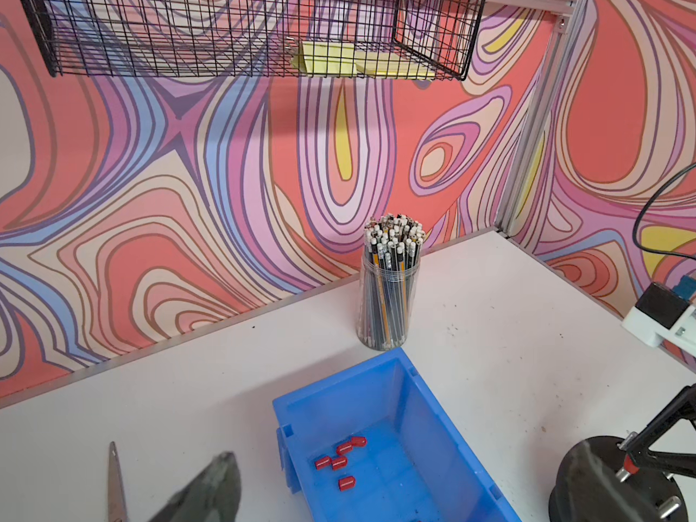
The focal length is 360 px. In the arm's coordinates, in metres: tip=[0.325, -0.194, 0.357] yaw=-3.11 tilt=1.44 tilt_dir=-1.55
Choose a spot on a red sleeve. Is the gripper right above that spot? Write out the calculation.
Red sleeve: pixel (627, 463)
Going straight down, the gripper lands: below the image
Offset right in the image ≈ 0.247 m
Offset up in the image ≈ 0.136 m
Image right, in the arm's axes = (cos(yaw), sin(yaw)) = (cos(-3.11), sin(-3.11)) = (-1.000, -0.032)
Image up, in the arm's axes = (-sin(yaw), cos(yaw)) = (0.032, -1.000)
Move = offset right × image right + offset up × image up = 0.247 × (-1.000, -0.032) + 0.136 × (0.032, -1.000) = (-0.243, -0.144) m
Target = tip + move = (0.325, -0.194) + (-0.243, -0.144) = (0.082, -0.338) m
Distance to move = √((-0.243)² + (-0.144)²) = 0.282 m
Lined up (within 0.02 m)? 0.282 ≥ 0.02, so no
